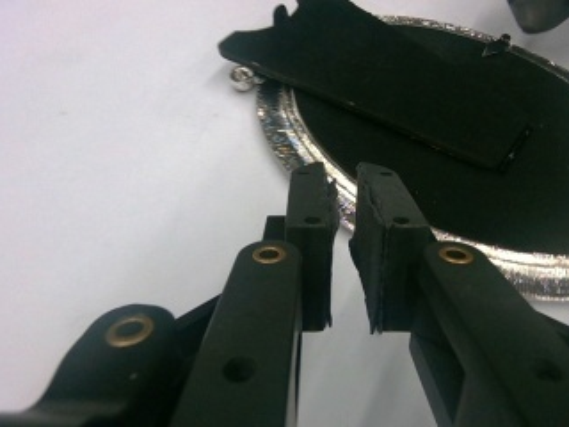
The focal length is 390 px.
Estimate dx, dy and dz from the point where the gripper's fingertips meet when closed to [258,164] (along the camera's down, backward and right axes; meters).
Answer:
(-0.016, -0.054, -0.024)

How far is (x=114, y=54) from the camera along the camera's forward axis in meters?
0.21

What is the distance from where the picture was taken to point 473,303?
0.06 m

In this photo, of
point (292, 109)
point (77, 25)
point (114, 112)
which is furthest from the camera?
point (77, 25)

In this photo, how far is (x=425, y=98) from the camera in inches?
6.06

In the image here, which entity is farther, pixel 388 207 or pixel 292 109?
pixel 292 109

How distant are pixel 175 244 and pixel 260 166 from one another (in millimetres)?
46

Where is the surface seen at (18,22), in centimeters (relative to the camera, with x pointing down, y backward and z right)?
(-10.7, -22.7, -14.8)

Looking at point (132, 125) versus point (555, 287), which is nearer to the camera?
point (555, 287)

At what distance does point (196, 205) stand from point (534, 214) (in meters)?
0.12

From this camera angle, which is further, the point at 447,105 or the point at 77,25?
the point at 77,25

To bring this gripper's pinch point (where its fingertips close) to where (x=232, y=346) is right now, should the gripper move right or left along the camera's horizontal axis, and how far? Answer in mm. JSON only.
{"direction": "left", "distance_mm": 21}

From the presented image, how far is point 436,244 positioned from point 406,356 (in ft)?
0.18

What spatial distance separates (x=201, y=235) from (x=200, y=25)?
131 millimetres

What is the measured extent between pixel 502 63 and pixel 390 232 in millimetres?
139

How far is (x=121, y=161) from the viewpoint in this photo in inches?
6.63

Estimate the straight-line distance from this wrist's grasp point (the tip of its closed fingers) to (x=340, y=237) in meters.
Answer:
0.03

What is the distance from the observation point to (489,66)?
16.6 cm

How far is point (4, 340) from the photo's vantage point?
13.3cm

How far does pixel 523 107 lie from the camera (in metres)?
0.15

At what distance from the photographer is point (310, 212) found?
8.4 cm

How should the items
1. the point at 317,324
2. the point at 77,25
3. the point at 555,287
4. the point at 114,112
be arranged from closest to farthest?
1. the point at 317,324
2. the point at 555,287
3. the point at 114,112
4. the point at 77,25

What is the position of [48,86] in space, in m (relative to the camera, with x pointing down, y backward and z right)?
(-0.062, -0.197, -0.114)

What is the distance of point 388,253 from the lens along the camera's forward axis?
3.11 inches

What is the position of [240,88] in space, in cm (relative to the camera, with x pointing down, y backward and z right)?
(-5.9, -18.3, -2.0)

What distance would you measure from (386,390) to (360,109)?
0.340 feet

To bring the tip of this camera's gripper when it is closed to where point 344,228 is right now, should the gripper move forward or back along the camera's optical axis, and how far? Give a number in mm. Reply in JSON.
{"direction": "forward", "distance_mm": 30}
